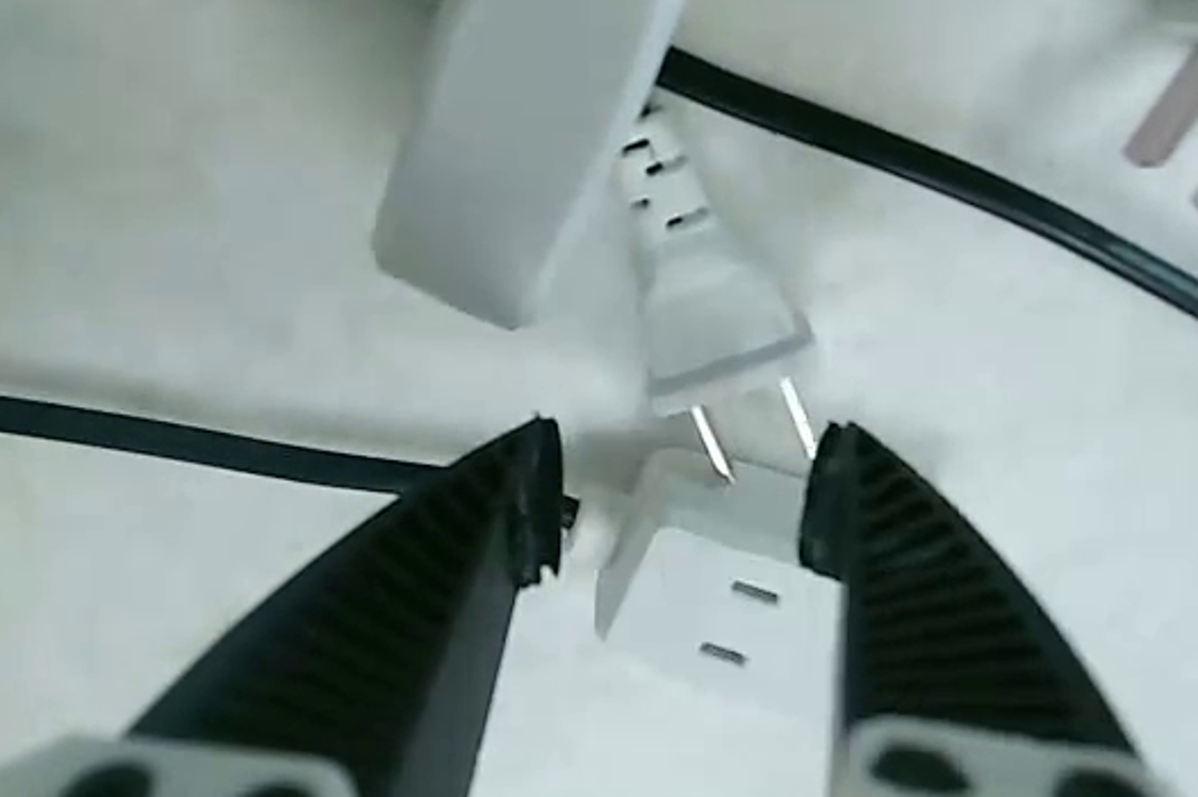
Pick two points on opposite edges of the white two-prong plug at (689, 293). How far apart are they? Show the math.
True span ~ 1.9 cm
Opposite edges: (642, 300), (775, 282)
Span in pixels = sqrt((775 - 642)**2 + (300 - 282)**2) = 134 px
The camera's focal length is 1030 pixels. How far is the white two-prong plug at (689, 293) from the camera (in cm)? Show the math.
Depth = focal length * true span / span in pixels = 1030 * 1.9 / 134 = 14.6 cm
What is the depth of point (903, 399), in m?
0.16
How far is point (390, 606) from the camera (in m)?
0.10
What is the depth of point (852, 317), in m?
0.15
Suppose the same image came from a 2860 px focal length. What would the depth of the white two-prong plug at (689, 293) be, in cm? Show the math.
Depth = focal length * true span / span in pixels = 2860 * 1.9 / 134 = 40.6 cm
